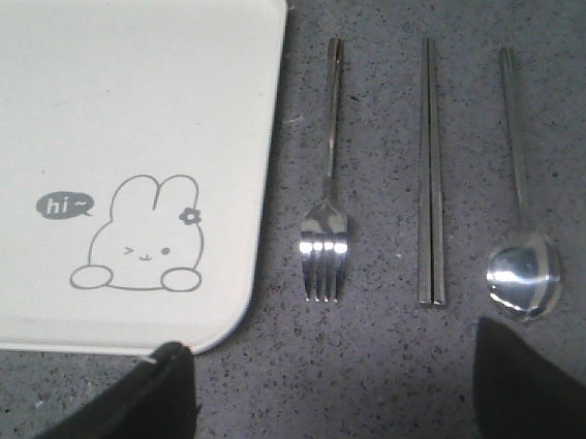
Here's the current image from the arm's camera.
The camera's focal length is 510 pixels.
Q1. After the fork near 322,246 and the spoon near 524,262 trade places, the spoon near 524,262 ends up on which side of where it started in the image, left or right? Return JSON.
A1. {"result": "left"}

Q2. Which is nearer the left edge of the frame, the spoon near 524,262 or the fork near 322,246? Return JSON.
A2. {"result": "the fork"}

